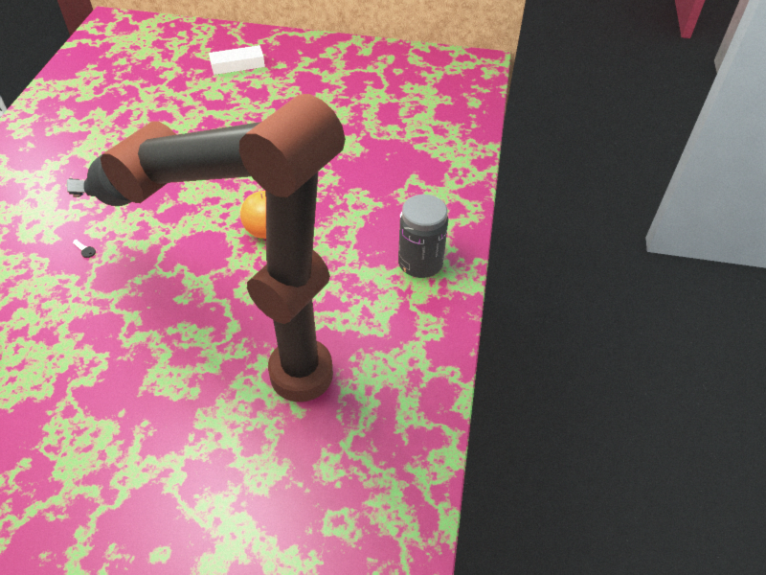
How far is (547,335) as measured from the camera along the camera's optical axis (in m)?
2.033

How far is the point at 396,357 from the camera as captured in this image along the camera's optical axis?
3.191ft

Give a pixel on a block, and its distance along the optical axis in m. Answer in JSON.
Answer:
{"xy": [236, 59], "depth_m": 1.392}

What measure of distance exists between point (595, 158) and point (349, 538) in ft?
6.760

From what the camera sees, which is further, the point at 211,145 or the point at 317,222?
the point at 317,222

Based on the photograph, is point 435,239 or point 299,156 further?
point 435,239

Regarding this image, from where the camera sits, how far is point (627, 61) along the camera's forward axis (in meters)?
2.953

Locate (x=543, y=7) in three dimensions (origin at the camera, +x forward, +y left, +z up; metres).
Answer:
(3.233, -0.743, 1.297)

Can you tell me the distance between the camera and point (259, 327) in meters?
1.003

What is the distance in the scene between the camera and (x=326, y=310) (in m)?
1.024

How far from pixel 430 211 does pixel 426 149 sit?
0.305m

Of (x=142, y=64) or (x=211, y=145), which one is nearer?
(x=211, y=145)

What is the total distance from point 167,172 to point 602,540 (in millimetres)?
1388

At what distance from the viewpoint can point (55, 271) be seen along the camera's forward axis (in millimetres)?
1065

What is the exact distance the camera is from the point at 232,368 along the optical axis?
0.958 metres

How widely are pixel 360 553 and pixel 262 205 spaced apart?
1.736 ft

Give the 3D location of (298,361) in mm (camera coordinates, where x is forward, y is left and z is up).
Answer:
(880, 107, -94)

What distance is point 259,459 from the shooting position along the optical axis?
0.872m
